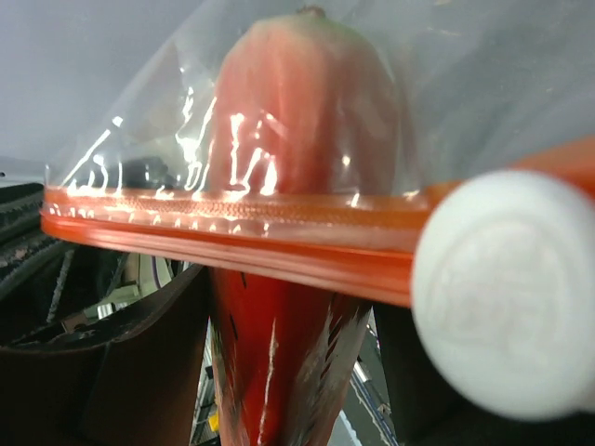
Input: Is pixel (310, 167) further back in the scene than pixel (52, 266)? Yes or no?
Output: no
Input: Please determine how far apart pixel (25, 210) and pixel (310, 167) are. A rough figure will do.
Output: Estimated: 8 cm.
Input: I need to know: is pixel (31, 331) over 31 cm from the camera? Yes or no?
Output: no
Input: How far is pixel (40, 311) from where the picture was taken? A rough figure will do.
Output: I'd estimate 13 cm.
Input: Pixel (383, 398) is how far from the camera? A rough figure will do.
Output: Its depth is about 35 cm.
